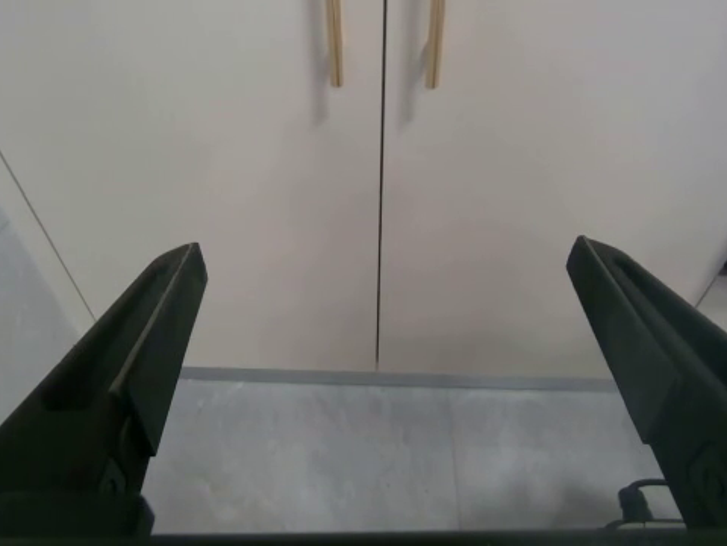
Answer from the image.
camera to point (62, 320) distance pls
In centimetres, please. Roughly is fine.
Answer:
64
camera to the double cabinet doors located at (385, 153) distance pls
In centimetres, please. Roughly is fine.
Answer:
47
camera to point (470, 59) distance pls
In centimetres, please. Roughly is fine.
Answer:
40
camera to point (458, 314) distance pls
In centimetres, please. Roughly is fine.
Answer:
62
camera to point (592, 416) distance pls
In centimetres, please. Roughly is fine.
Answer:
79
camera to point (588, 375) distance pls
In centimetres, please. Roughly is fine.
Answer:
70
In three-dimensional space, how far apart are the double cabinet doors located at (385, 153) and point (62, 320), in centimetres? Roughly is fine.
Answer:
49
